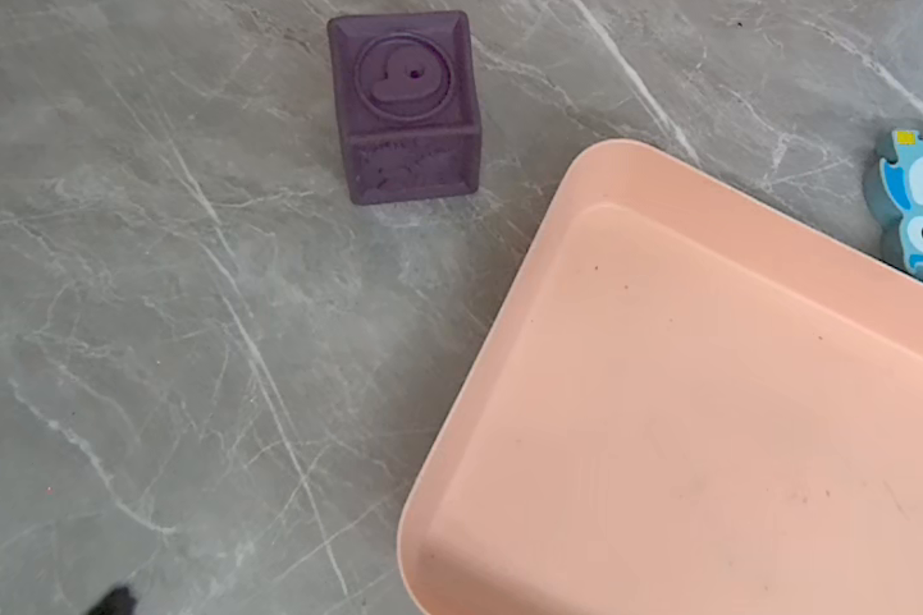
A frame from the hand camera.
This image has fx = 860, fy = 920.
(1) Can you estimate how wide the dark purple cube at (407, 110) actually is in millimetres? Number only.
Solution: 53
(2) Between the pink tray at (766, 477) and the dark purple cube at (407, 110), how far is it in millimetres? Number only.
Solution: 197
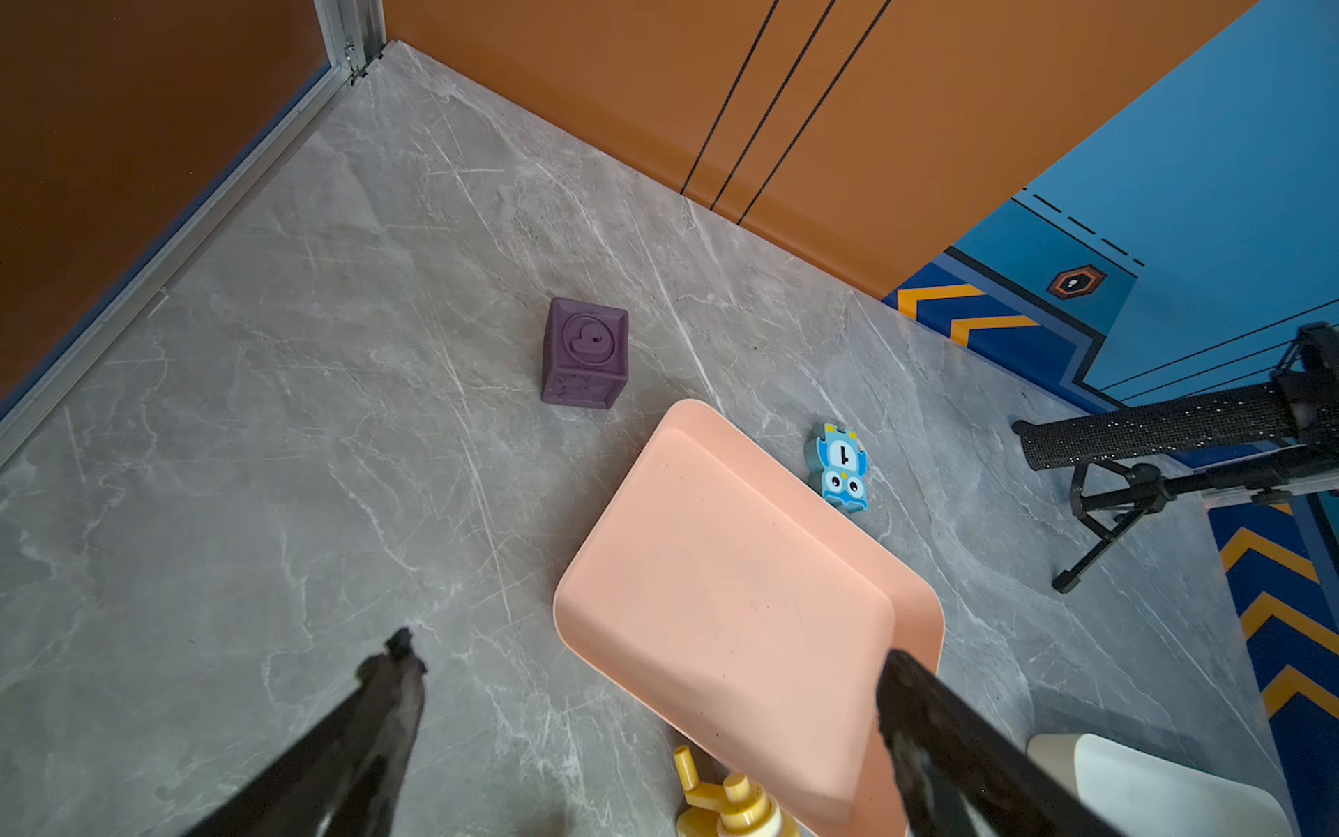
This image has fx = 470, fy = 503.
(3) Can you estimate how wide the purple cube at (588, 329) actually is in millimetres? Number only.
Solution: 58
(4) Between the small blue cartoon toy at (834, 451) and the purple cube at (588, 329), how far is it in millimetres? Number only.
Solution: 239
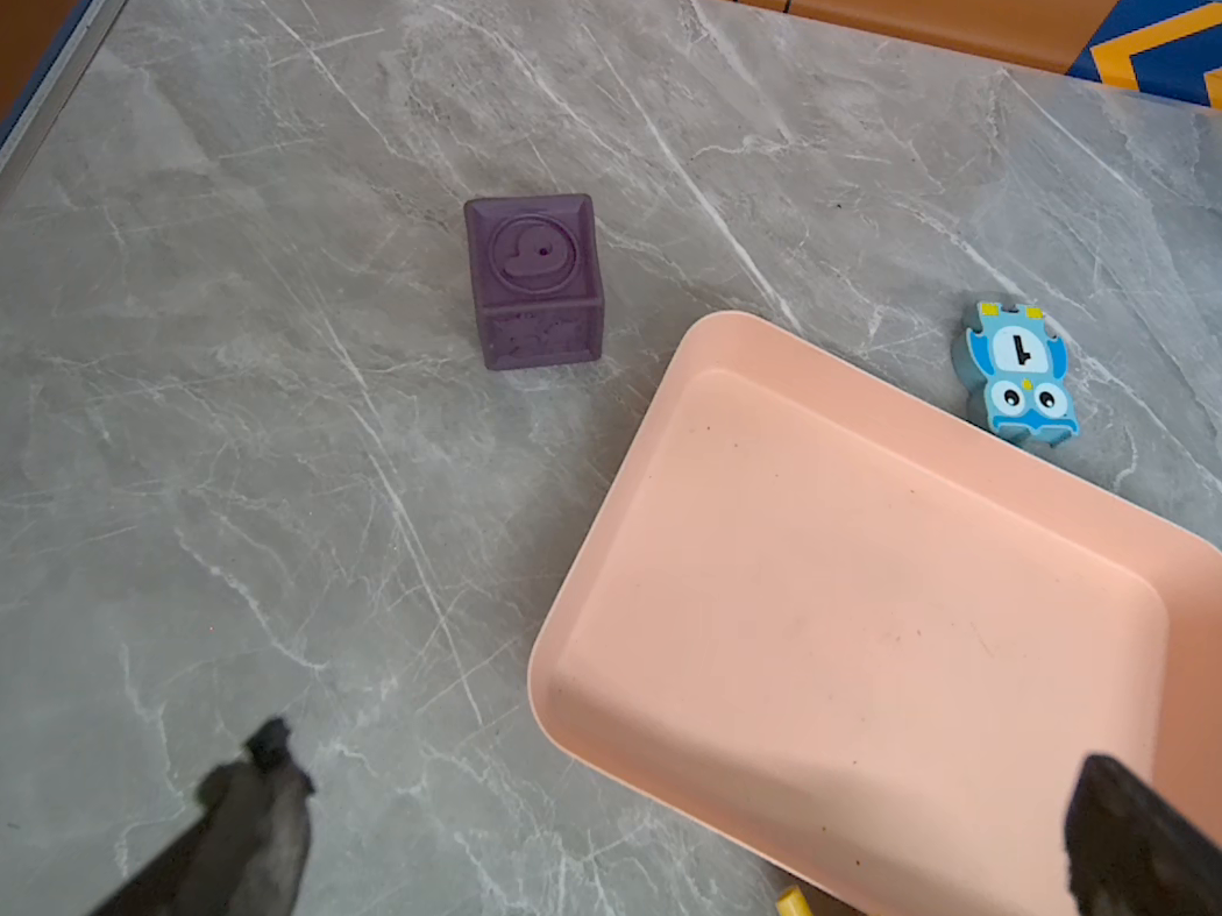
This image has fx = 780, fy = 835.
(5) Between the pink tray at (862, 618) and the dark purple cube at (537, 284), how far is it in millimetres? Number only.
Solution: 197
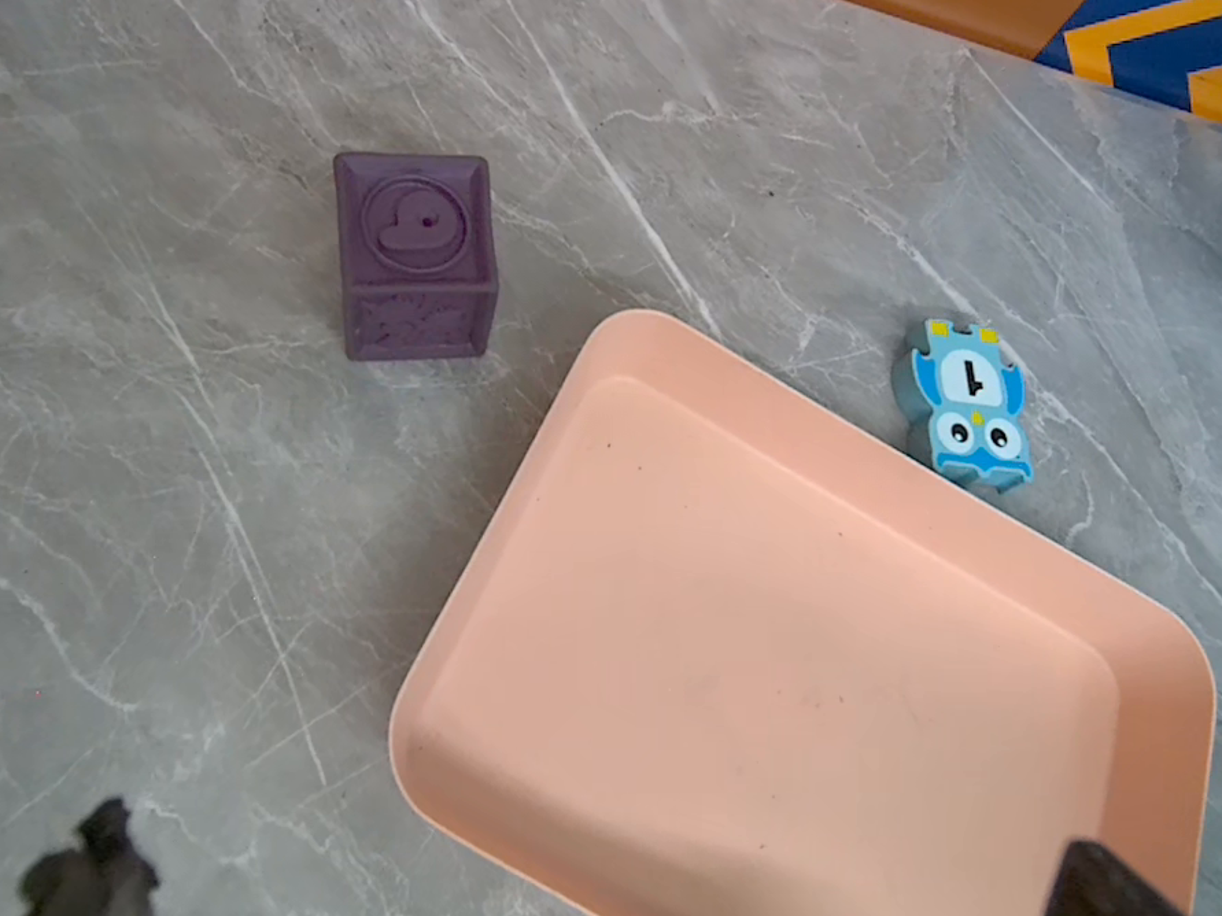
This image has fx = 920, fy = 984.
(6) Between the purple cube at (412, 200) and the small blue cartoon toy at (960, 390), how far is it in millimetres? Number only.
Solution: 242
